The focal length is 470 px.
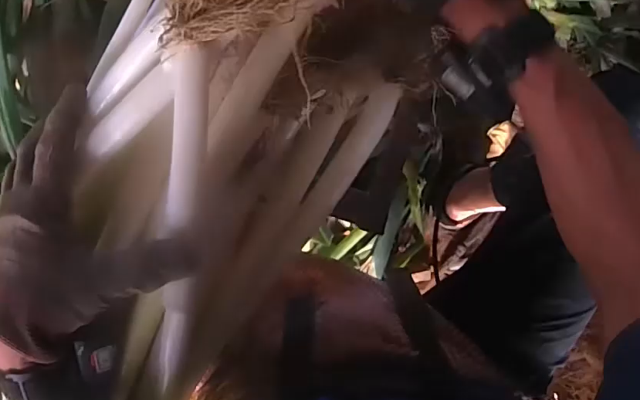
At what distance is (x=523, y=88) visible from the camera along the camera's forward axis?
265 mm

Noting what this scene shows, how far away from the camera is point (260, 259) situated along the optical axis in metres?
0.346

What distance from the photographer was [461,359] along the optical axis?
0.417 metres

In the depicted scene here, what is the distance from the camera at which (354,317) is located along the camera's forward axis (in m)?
0.477

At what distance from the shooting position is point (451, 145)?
2.469 ft

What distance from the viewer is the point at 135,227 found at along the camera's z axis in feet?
0.958

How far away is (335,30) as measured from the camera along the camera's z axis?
291 millimetres

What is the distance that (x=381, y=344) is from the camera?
416 mm

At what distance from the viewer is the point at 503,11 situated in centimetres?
25.6
